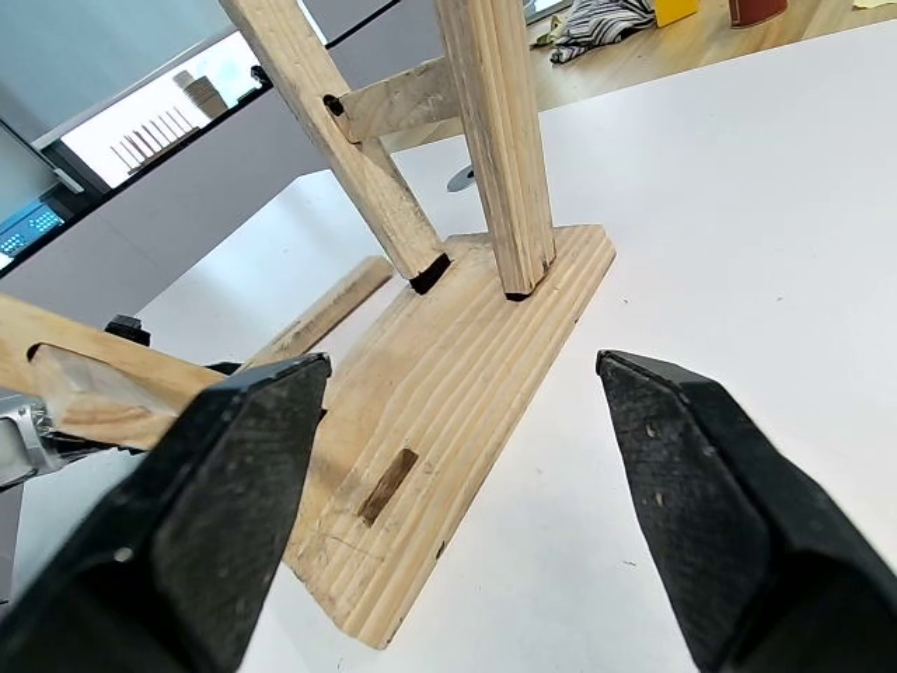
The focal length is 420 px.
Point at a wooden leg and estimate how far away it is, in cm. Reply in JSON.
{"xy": [484, 31], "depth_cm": 17.1}
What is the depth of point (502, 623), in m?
0.16
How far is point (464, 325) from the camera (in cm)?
26.2
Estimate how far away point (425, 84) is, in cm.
20.8
